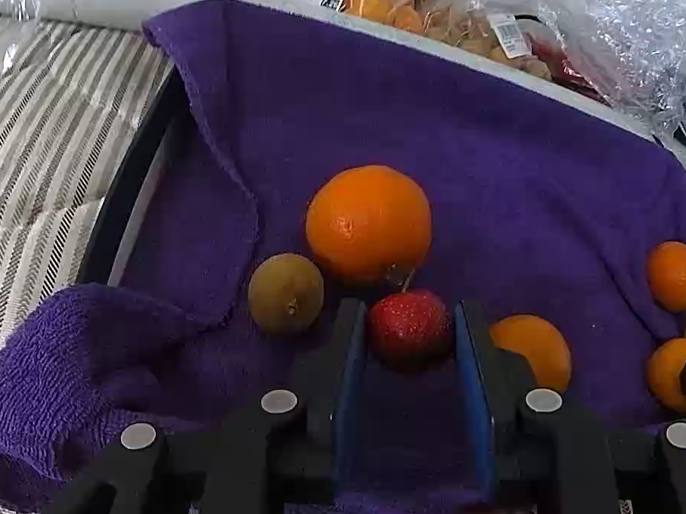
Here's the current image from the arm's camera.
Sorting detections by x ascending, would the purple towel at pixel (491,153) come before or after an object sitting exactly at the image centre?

after

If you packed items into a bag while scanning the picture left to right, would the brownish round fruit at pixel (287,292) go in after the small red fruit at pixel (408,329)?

no

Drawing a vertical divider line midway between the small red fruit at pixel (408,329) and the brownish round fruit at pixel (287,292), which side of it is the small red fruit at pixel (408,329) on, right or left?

right

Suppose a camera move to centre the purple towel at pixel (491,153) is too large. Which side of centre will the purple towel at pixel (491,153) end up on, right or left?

left

